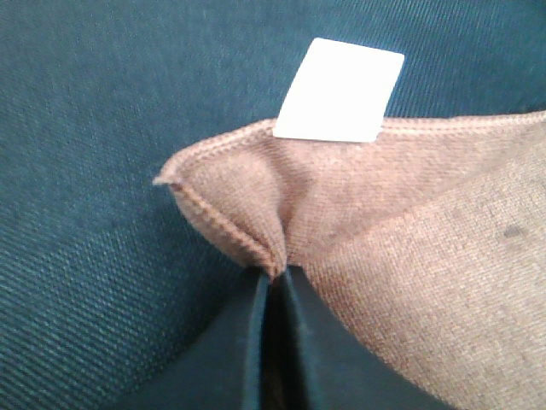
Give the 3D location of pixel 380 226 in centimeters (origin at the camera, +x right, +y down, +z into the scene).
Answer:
(3.6, 1.3, 14.0)

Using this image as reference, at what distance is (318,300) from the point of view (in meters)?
0.096

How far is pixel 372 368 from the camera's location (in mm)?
70

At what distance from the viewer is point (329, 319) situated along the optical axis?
0.288ft

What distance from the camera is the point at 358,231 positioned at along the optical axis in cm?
13.9

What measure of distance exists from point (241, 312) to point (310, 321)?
0.015m

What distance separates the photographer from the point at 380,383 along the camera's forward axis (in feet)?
0.215

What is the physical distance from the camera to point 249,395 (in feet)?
0.203

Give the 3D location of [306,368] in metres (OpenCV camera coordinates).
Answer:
(0.006, 0.030, 0.071)

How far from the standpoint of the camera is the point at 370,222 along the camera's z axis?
0.139m

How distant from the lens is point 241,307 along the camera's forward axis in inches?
3.60

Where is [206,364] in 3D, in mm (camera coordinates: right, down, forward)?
(-11, 30, 71)

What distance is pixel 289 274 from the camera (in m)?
0.108
